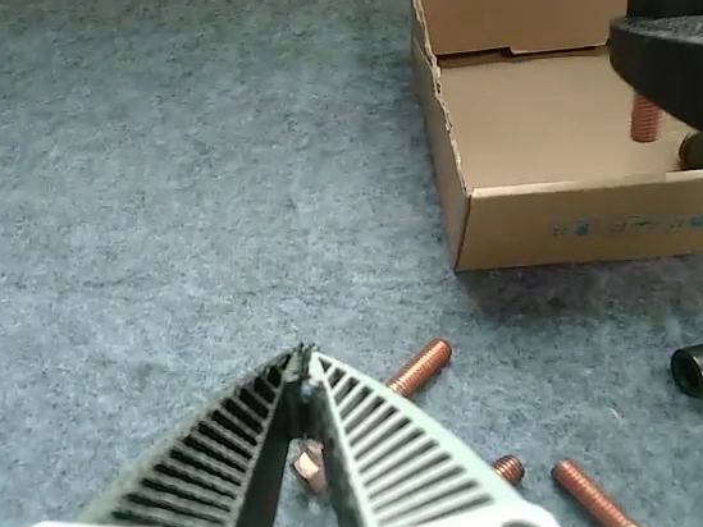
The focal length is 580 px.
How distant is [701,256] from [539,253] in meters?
0.069

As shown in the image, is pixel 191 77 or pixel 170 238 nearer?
pixel 170 238

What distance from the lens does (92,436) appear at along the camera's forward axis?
21.7cm

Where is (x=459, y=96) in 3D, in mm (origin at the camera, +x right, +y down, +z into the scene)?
(55, -86, 301)

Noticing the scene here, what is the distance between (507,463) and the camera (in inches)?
7.77

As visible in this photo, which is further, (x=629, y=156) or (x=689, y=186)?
(x=629, y=156)

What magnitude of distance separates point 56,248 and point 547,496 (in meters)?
0.232

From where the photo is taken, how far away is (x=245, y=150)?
293 mm

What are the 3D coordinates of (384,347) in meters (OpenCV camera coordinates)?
(0.013, 0.033, 0.230)

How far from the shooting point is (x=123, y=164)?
11.54 inches

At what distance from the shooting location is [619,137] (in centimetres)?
28.0

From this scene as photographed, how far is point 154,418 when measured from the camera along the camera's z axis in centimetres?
21.9

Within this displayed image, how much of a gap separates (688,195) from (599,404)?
0.081 meters

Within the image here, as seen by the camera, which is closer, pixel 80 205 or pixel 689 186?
pixel 689 186

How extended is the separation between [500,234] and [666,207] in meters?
0.059

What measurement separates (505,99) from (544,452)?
0.177 meters

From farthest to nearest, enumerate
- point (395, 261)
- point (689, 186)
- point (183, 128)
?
point (183, 128) > point (395, 261) > point (689, 186)

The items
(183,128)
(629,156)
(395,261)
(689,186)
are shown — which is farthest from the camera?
(183,128)

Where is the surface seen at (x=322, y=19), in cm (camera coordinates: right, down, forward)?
(-1.8, -14.4, 34.6)

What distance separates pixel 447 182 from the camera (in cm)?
23.8

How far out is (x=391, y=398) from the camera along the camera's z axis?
0.109 m

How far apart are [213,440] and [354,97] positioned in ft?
0.798

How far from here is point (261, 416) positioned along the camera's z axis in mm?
112
